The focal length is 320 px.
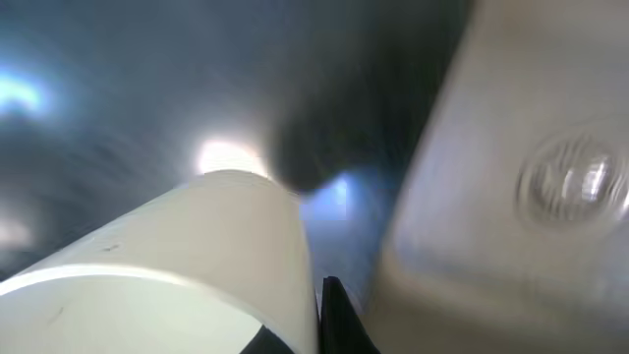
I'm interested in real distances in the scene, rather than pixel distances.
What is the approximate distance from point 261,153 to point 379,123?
0.067 metres

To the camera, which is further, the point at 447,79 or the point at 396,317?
the point at 396,317

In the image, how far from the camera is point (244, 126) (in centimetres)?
17.9

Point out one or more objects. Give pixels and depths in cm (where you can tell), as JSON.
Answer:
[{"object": "round drain", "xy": [576, 182], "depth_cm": 16.5}, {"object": "white cup", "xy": [168, 265]}]

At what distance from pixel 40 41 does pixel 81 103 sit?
3.7cm

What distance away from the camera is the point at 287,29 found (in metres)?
0.161

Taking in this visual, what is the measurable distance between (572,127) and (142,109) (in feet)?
0.746

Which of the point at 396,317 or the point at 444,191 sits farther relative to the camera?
the point at 396,317

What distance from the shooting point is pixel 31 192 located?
21.0 centimetres

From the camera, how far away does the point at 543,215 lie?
17.2cm

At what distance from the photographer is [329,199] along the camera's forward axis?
0.606 ft

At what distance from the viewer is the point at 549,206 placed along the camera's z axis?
0.558 feet

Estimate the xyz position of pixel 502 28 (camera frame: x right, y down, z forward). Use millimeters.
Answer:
(89, -71, 149)

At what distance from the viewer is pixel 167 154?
0.189 metres

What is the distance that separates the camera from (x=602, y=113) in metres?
0.155

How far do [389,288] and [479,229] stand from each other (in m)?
0.063

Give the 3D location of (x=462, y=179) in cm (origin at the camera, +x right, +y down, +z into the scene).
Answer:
(8.0, 0.0, 17.2)
